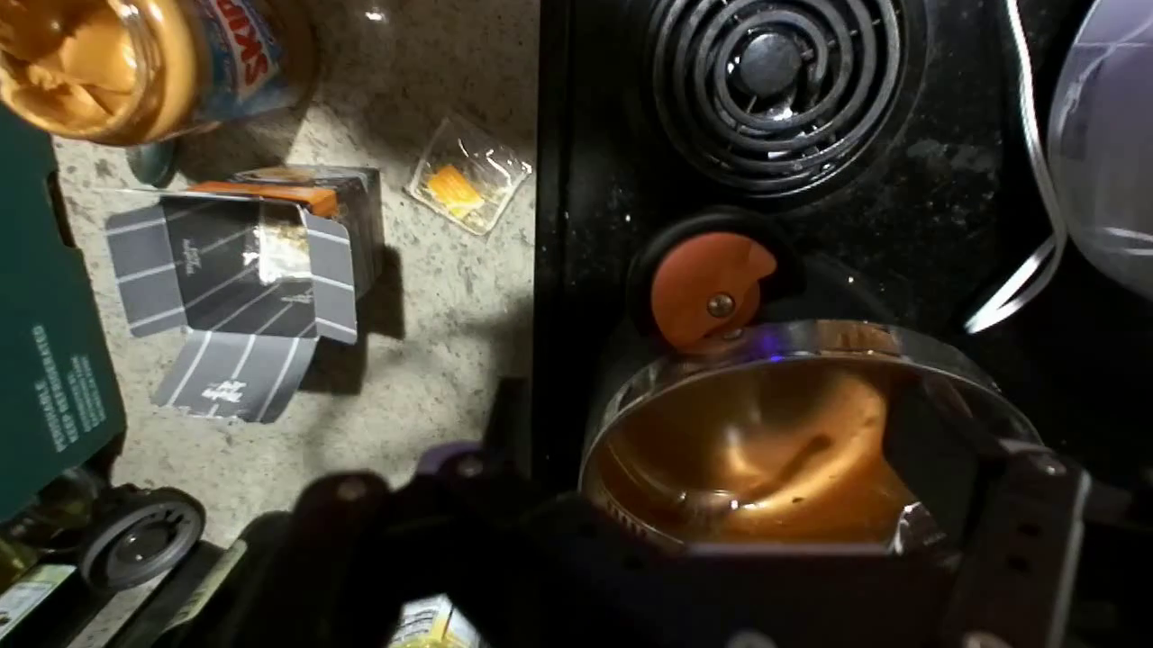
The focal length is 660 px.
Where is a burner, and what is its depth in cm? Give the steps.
Pixel: (769, 63)
Endpoints: (654, 98), (890, 98)
Span in the image = 890 - 654 = 236 px
True span ≈ 14.4 cm
Depth = focal length * true span / span in the image = 660 * 14.4 / 236 = 40.3 cm
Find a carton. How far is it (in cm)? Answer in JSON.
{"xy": [249, 260], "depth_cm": 47.8}
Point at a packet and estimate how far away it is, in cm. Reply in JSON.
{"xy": [464, 184], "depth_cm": 49.2}
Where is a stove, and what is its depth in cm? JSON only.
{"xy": [594, 162], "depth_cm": 44.2}
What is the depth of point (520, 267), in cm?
51.8
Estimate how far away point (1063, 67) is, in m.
0.375
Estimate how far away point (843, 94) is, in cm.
41.1
